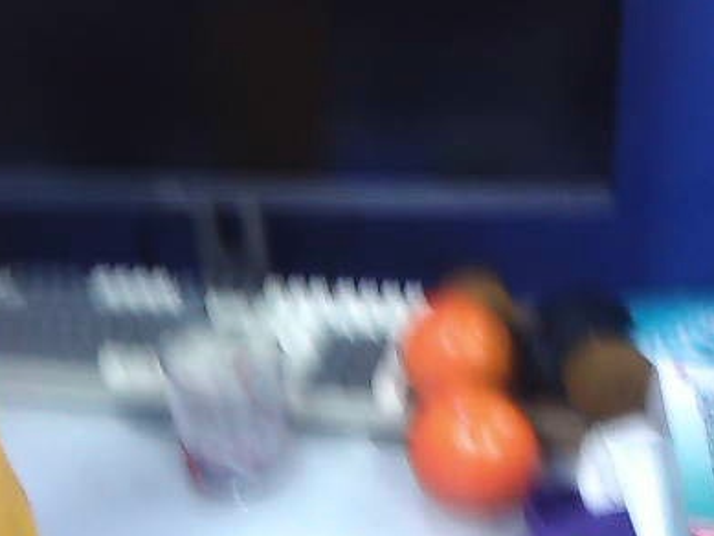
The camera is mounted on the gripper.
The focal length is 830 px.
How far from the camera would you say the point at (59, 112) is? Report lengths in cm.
The point at (59, 112) is at a depth of 60.2 centimetres.
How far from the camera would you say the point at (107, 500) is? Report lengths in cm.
The point at (107, 500) is at a depth of 55.1 centimetres.
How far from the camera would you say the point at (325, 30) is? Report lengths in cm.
The point at (325, 30) is at a depth of 52.8 centimetres.
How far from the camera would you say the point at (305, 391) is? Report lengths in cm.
The point at (305, 391) is at a depth of 59.6 centimetres.
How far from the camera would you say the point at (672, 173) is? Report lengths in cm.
The point at (672, 173) is at a depth of 63.5 centimetres.
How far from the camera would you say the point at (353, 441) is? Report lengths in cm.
The point at (353, 441) is at a depth of 60.0 centimetres.
